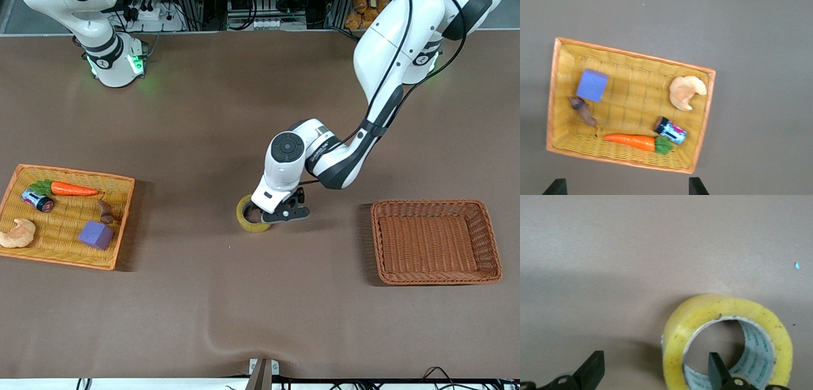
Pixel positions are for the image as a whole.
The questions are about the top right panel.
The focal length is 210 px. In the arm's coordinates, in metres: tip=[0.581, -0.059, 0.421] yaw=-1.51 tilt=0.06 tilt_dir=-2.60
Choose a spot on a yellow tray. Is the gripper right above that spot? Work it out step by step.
Yellow tray: pixel (555, 93)
Where the gripper would land: (632, 101)
Error right in the image ≈ -0.185 m
Error up in the image ≈ 0.030 m
Image right, in the arm's axes = (cos(yaw), sin(yaw)) = (cos(-1.51), sin(-1.51)) = (0.061, -0.998)
Image up, in the arm's axes = (-sin(yaw), cos(yaw)) = (0.998, 0.061)
Move = error right × image right + error up × image up = -0.185 × (0.061, -0.998) + 0.030 × (0.998, 0.061) = (0.019, 0.186) m
Target = tip + move = (0.581, -0.059) + (0.019, 0.186) = (0.600, 0.127) m
Distance to move = √(0.019² + 0.186²) = 0.187 m
Lined up (within 0.02 m)? 0.187 ≥ 0.02, so no
